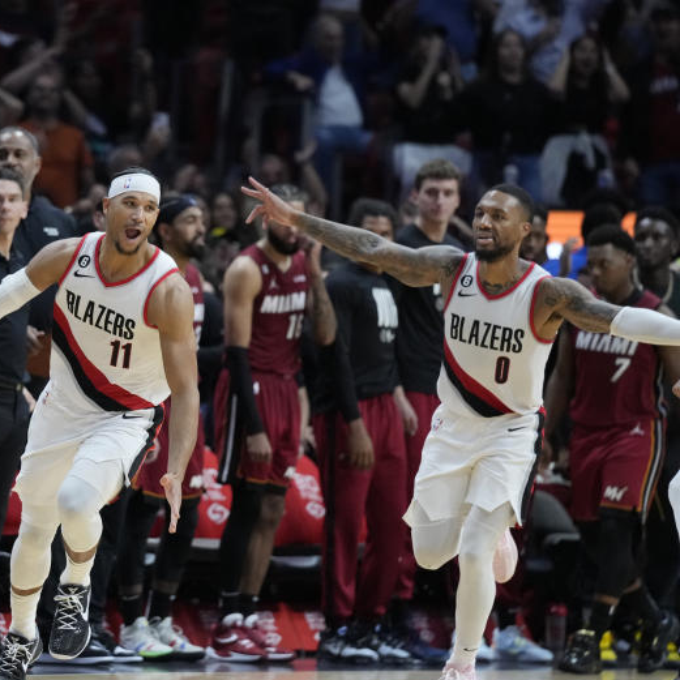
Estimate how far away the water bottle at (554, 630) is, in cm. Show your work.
Opposite edges: (557, 603), (555, 658)
Real span ≈ 36.2 cm
Span in pixels = √((557 - 555)² + (658 - 603)²) = 55 px
Focal length ≈ 3670 px
Distance = focal length · real span / span in pixels = 3670 · 36.2 / 55 = 2415.5 cm
